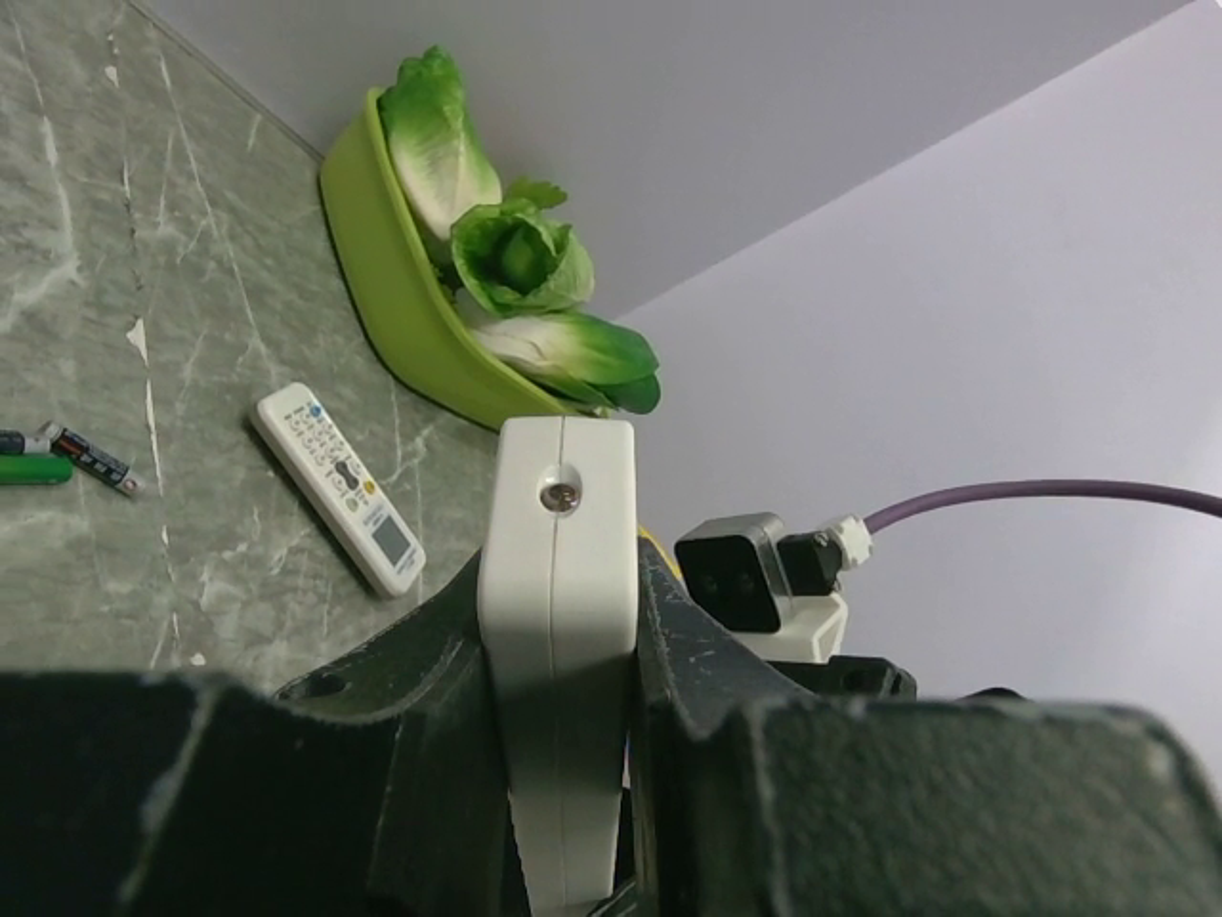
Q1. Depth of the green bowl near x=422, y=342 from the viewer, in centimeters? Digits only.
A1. 54.8

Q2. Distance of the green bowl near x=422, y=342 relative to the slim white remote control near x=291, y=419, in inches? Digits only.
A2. 6.5

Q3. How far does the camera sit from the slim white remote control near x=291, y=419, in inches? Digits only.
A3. 15.8

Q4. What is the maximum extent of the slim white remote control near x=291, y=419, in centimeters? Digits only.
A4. 12.9

